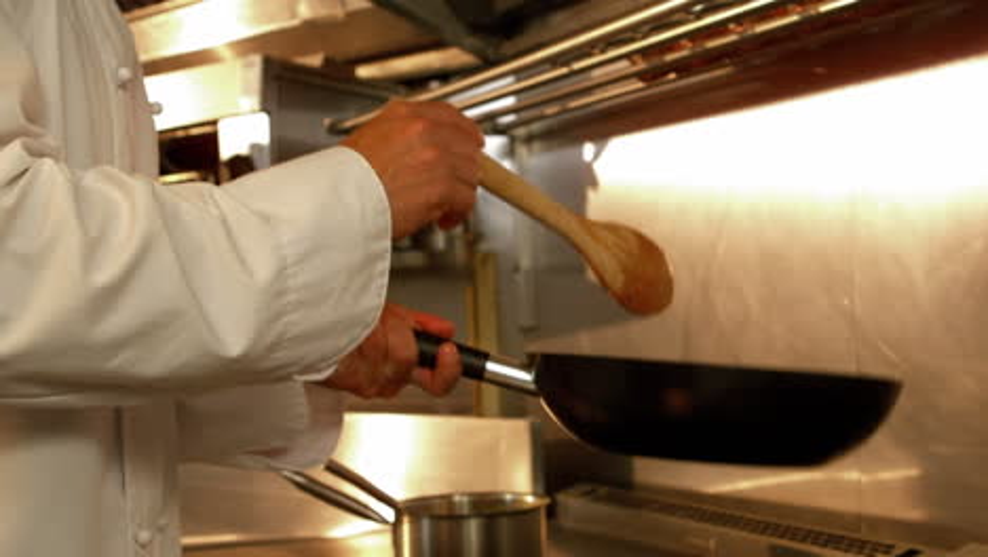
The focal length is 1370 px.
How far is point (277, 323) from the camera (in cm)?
85.1
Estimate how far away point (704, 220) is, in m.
1.41
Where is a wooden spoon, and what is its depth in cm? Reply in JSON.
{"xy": [594, 243], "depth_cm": 112.1}
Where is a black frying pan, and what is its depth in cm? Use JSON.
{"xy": [691, 406], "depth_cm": 100.9}
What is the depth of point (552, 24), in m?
1.40
